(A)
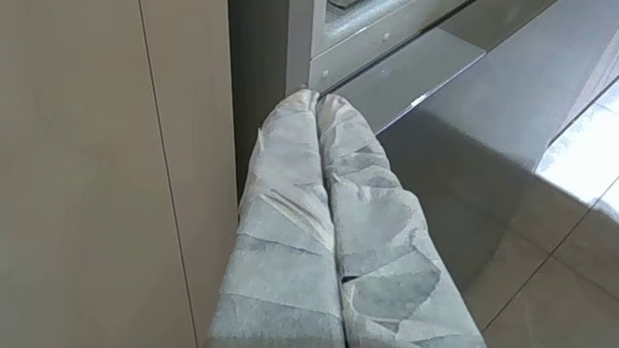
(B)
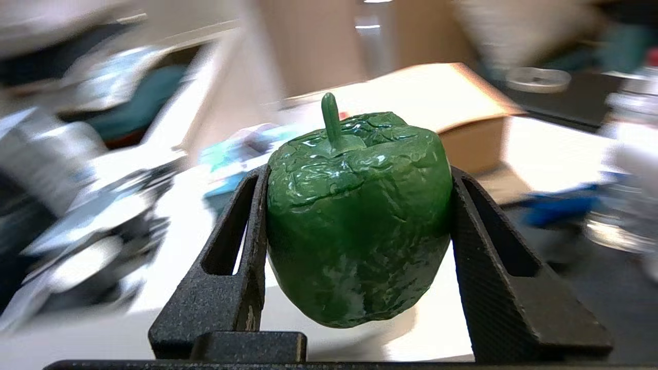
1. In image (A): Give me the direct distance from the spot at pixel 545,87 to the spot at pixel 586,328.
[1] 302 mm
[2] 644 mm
[2] 644 mm
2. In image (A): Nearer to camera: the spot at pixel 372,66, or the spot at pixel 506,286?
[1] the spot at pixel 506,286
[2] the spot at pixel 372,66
[2] the spot at pixel 372,66
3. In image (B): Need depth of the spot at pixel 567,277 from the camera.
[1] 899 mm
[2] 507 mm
[2] 507 mm
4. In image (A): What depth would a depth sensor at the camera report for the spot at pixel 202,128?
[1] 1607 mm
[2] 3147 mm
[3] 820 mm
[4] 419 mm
[4] 419 mm
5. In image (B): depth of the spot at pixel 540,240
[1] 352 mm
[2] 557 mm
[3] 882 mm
[2] 557 mm
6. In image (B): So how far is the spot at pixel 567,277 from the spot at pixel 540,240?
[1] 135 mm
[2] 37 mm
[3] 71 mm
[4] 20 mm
[3] 71 mm
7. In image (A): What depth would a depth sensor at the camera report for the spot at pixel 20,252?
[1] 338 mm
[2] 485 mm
[1] 338 mm
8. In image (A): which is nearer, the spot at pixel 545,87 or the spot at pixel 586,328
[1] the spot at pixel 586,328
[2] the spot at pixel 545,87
[2] the spot at pixel 545,87
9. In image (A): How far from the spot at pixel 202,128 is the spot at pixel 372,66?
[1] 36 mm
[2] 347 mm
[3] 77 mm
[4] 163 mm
[4] 163 mm
